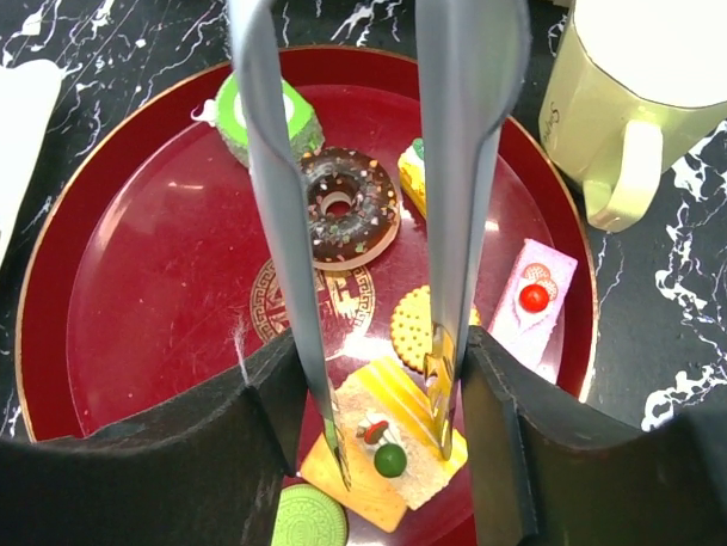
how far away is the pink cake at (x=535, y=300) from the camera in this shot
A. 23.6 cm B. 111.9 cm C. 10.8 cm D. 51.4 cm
A
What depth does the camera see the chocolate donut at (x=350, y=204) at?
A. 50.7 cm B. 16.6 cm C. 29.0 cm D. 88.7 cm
C
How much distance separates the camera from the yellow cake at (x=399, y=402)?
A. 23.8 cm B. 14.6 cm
A
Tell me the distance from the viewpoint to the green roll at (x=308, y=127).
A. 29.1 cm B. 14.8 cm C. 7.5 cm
A
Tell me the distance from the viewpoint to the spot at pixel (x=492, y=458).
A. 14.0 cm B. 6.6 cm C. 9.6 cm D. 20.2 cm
C
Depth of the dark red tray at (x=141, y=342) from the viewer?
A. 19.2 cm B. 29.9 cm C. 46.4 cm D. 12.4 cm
B
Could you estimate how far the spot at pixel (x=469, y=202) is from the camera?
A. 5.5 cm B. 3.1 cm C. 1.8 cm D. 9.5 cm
D
